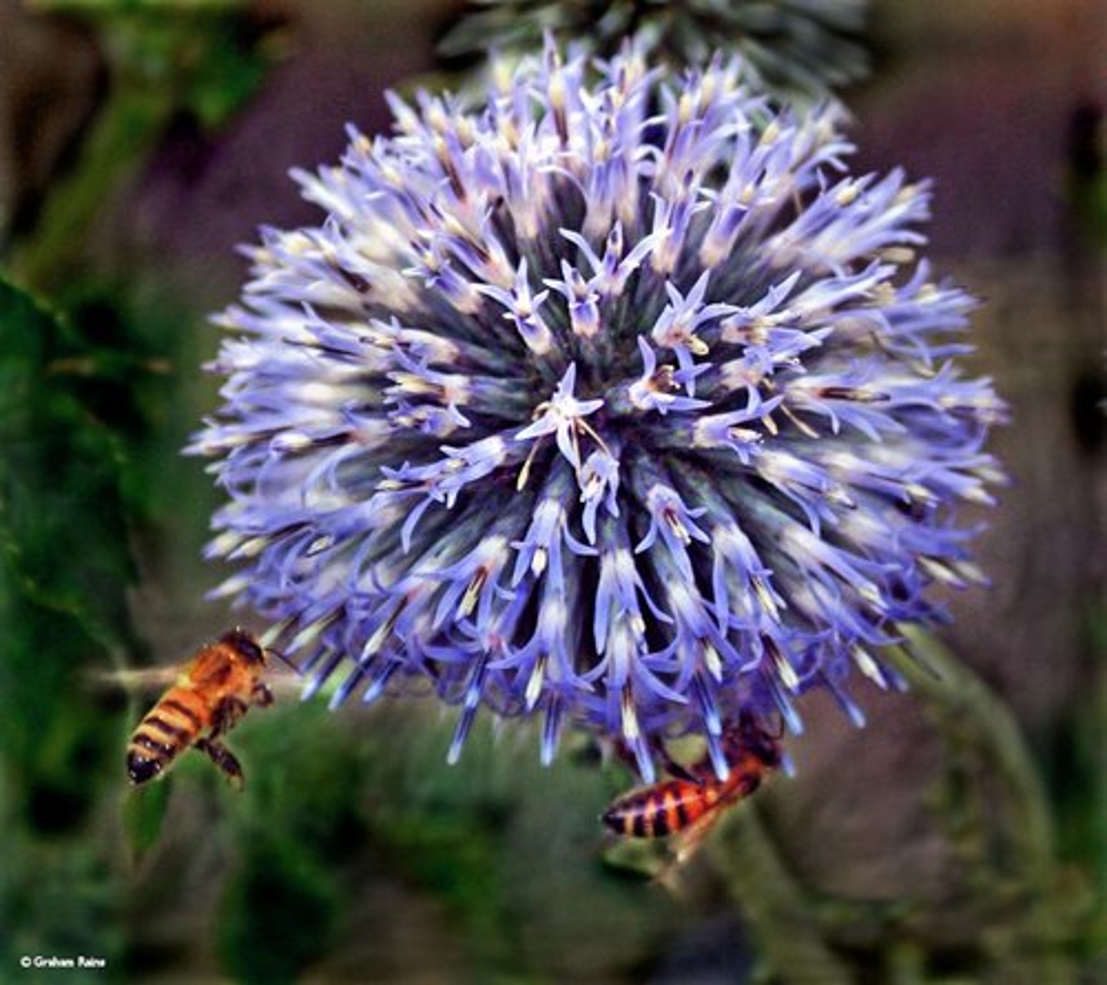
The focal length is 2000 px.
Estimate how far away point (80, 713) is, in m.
0.145
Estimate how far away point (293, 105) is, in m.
0.144
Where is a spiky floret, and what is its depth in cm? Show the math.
Position in the image: (598, 408)
Edges: (200, 434), (990, 388)
Size in pixels = √((990 - 200)² + (434 - 388)²) = 791 px
Physical size ≈ 5.0 cm
Distance from the camera = focal length × physical size / size in pixels = 2000 × 5.0 / 791 = 12.6 cm
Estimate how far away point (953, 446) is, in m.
0.130
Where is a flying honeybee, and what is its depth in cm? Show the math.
Position in the image: (698, 791)
Edges: (623, 835), (778, 740)
Size in pixels = √((778 - 623)² + (835 - 740)²) = 182 px
Physical size ≈ 1.2 cm
Distance from the camera = focal length × physical size / size in pixels = 2000 × 1.2 / 182 = 13.2 cm
